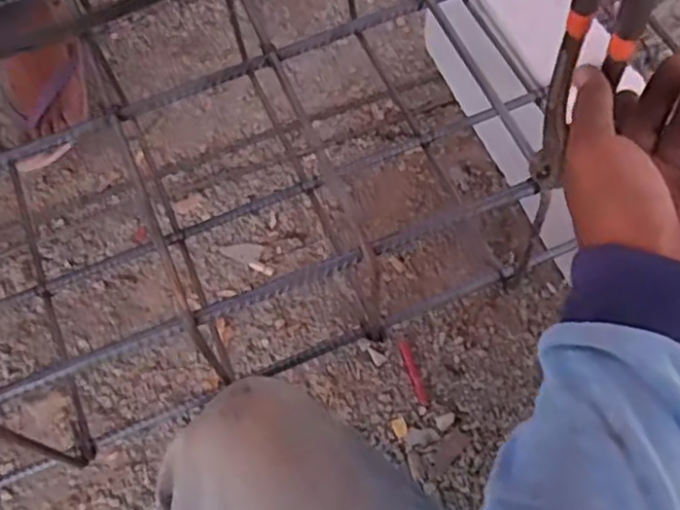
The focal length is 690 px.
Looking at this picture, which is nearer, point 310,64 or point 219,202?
point 219,202

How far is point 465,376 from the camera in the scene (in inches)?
31.97

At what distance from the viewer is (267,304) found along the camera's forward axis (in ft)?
2.81

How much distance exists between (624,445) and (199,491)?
11.50 inches

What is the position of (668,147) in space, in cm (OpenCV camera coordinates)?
(18.8, -6.2, 39.8)

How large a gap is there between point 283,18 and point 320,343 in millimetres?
507

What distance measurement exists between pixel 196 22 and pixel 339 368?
0.58m

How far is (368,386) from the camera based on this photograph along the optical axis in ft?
2.66

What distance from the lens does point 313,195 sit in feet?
2.97

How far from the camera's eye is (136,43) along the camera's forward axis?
103.1 centimetres

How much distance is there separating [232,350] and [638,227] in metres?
0.59

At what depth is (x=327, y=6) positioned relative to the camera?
104.9cm

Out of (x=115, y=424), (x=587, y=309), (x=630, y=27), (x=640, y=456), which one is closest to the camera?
(x=640, y=456)

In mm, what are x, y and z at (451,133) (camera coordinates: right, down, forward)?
(152, -164, 937)

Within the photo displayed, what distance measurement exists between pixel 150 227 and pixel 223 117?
19.4 cm

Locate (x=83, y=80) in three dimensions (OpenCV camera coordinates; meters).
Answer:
(-0.347, -0.236, 0.922)

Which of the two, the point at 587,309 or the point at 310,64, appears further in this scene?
the point at 310,64

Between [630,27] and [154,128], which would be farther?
[154,128]

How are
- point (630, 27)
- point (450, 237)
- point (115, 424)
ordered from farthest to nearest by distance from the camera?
point (450, 237), point (115, 424), point (630, 27)

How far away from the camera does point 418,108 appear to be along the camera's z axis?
0.96 m

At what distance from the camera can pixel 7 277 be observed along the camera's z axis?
880mm

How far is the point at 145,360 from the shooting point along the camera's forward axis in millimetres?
820

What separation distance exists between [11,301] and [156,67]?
39.5 cm
